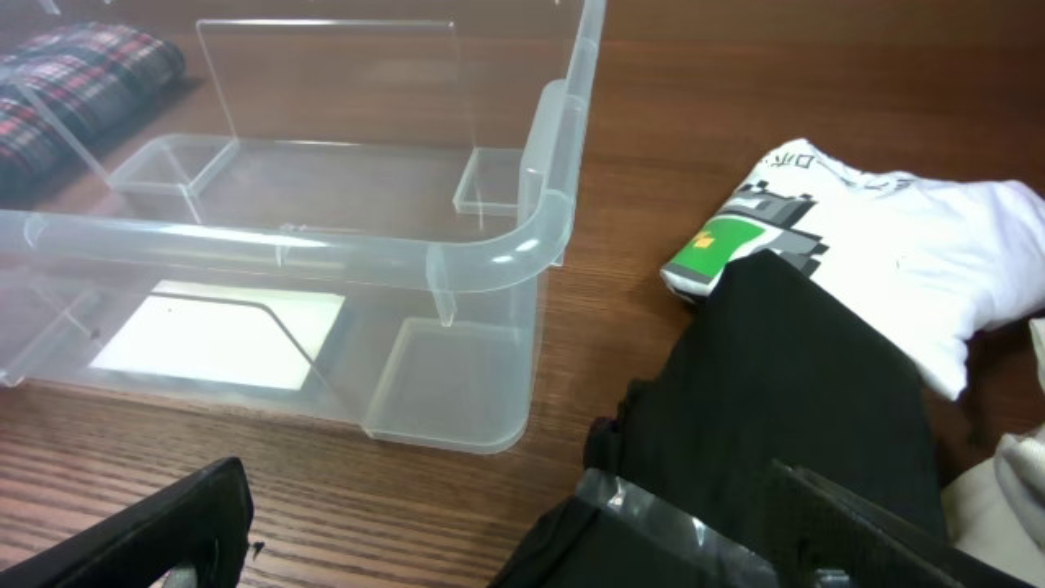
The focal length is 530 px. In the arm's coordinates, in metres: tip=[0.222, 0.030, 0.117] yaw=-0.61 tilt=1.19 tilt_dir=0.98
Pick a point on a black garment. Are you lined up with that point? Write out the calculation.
Black garment: at (802, 392)
Going straight down, the gripper lands: below the picture
Error right in the picture ≈ 0.097 m
Error up in the picture ≈ 0.063 m
Picture right, in the arm's axes = (cos(yaw), sin(yaw)) = (cos(-0.61), sin(-0.61)) = (0.820, -0.573)
Picture up, in the arm's axes = (-sin(yaw), cos(yaw)) = (0.573, 0.820)
Move = error right · picture right + error up · picture up = 0.097 · (0.820, -0.573) + 0.063 · (0.573, 0.820) = (0.116, -0.004) m
New position = tip + move = (0.222, 0.030) + (0.116, -0.004) = (0.338, 0.026) m
Length of the move = √(0.116² + (-0.004)²) = 0.116 m
Lined up (within 0.02 m)? 0.116 ≥ 0.02, so no
